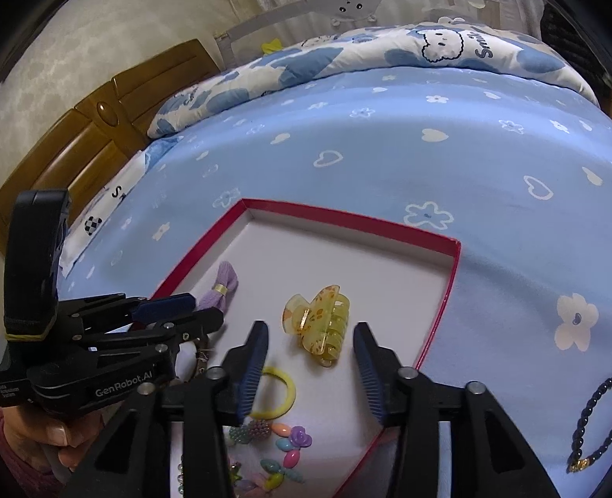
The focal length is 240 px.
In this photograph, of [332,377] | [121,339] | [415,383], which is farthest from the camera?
[332,377]

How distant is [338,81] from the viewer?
1.863 feet

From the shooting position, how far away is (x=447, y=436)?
0.079m

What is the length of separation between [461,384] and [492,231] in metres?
0.118

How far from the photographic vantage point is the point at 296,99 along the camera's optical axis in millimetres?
546

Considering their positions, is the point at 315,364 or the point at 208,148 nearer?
the point at 315,364

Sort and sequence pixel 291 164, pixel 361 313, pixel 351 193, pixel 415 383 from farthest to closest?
pixel 291 164
pixel 351 193
pixel 361 313
pixel 415 383

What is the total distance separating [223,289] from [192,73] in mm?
1691

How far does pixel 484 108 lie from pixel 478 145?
15.6 centimetres

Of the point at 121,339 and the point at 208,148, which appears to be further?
the point at 208,148

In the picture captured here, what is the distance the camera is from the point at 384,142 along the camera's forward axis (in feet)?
0.890

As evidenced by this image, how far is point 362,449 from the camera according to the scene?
0.089m

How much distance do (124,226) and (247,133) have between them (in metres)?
0.372

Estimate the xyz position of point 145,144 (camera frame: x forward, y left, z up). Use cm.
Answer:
(101.4, 86.8, 58.6)

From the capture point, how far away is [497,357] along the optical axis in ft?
0.310

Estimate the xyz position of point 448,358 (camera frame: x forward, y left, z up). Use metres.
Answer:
(0.108, -0.081, -0.060)

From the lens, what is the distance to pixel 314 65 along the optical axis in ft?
2.103

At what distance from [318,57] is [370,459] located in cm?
93.5

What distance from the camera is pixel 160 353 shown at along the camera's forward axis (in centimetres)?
9.0

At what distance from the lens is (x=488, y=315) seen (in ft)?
0.367

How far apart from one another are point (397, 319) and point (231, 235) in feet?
0.599

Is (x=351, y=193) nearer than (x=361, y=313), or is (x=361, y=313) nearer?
(x=361, y=313)

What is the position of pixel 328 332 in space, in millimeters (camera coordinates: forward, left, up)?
(123, -12, -45)
